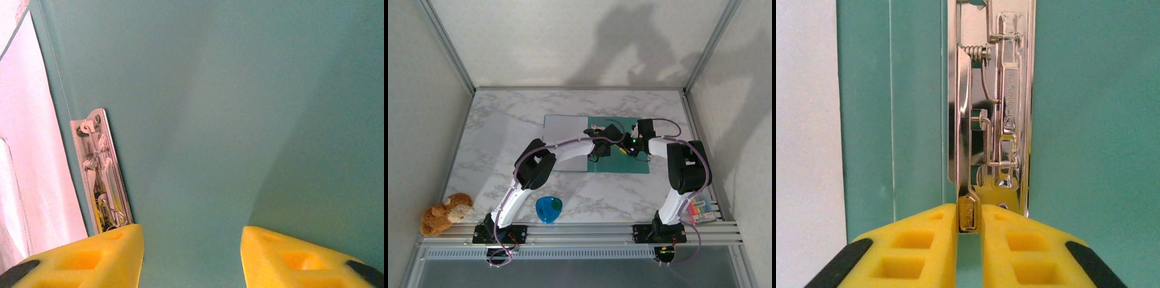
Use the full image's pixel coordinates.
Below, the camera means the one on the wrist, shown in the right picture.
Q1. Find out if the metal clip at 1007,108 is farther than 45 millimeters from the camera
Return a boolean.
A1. true

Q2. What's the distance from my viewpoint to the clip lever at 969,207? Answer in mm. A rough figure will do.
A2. That's 91 millimeters.

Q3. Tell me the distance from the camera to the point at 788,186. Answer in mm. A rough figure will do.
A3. 94 millimeters from the camera.

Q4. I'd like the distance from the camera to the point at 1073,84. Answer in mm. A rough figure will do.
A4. I'd estimate 96 millimeters.

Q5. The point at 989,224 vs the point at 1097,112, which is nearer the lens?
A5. I'd say the point at 989,224.

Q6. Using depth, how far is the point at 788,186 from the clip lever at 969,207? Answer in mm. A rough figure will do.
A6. About 74 millimeters apart.

